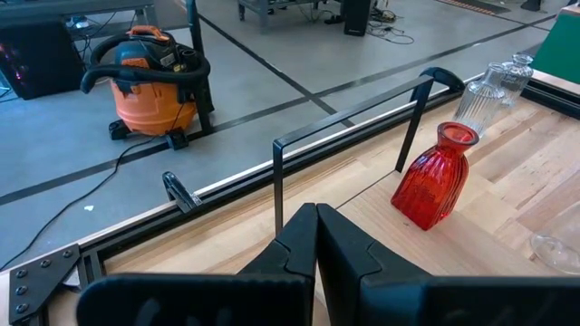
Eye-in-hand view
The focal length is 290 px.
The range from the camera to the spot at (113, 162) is one hundred seventy-one centimetres.
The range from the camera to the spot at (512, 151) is fifty-one centimetres.
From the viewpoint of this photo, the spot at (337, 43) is three hundred twenty-four centimetres away.
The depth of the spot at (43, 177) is one hundred sixty-one centimetres.
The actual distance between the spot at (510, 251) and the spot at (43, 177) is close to two hundred seven centimetres.
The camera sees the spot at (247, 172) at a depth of forty-three centimetres.
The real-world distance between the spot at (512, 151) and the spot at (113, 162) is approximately one hundred eighty-seven centimetres.
